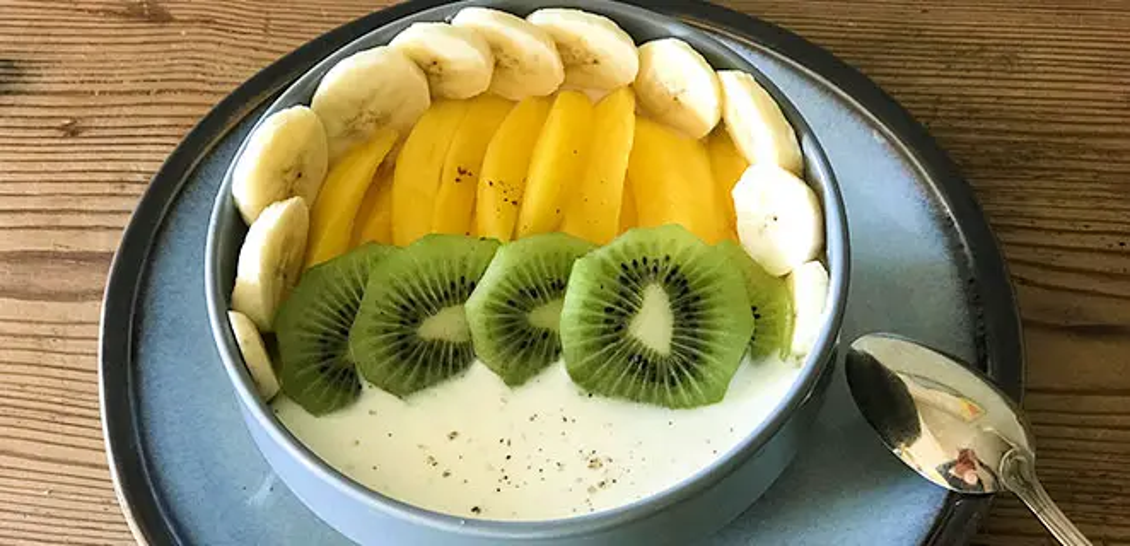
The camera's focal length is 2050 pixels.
the point at (818, 248) z-depth = 0.48 metres.
depth of the yellow mango wedge @ (603, 171) = 0.50 metres.
the banana slice @ (270, 260) z distance from camera = 0.47 metres.
the kiwi slice @ (656, 319) camera depth = 0.48 metres.
range the kiwi slice @ (656, 319) to the yellow mango wedge @ (603, 171) = 0.04 metres.
range to the kiwi white core @ (654, 319) = 0.48 metres.
